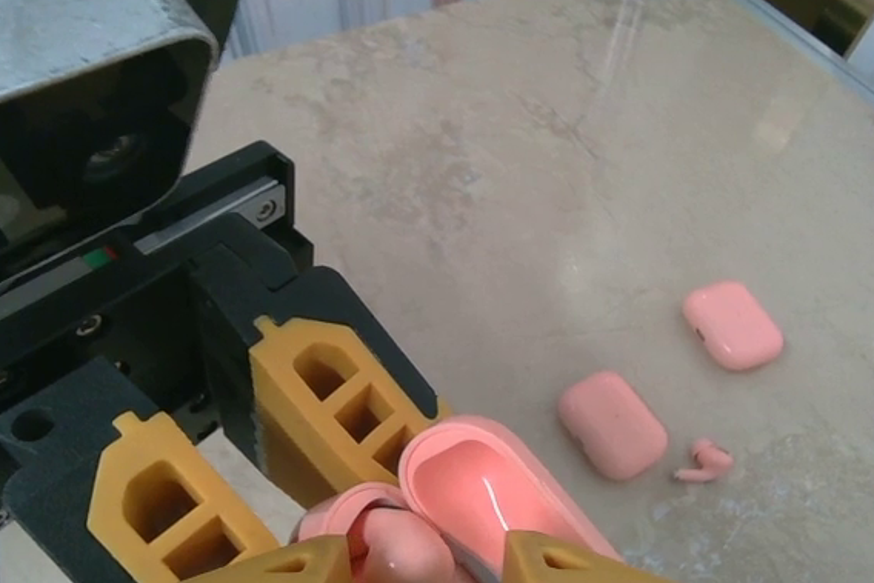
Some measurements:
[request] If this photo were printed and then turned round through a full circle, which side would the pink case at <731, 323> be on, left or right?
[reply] right
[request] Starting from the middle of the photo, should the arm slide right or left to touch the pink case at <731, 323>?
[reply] right
